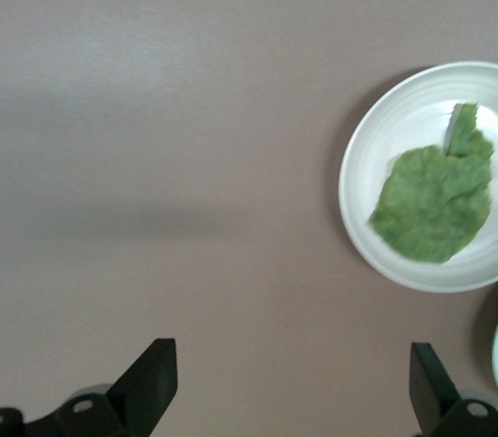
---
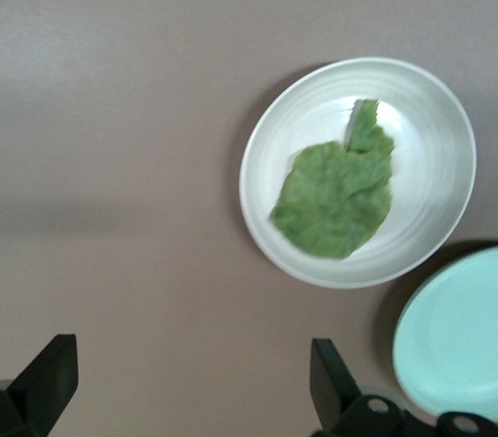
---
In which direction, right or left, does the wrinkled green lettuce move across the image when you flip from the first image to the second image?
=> left
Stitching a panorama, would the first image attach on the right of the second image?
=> no
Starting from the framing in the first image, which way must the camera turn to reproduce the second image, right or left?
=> right
